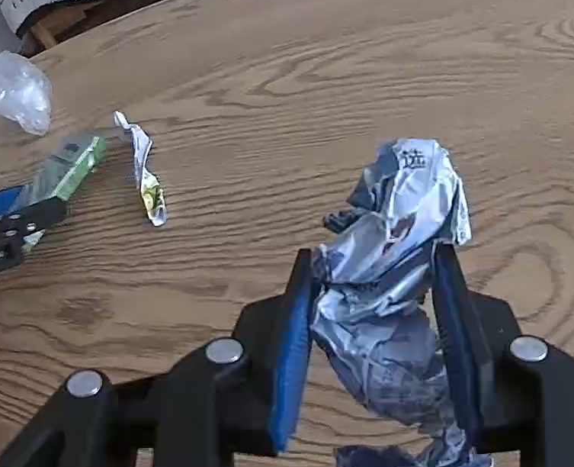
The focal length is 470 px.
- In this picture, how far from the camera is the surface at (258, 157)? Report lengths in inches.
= 11.9
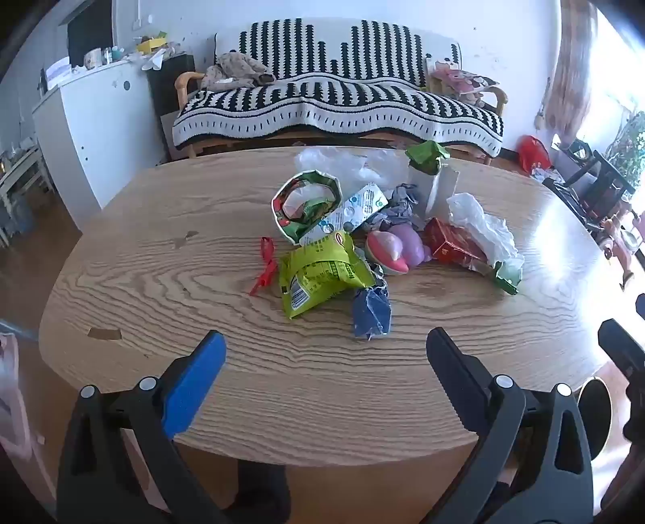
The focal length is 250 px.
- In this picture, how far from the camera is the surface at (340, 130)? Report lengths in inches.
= 37.3
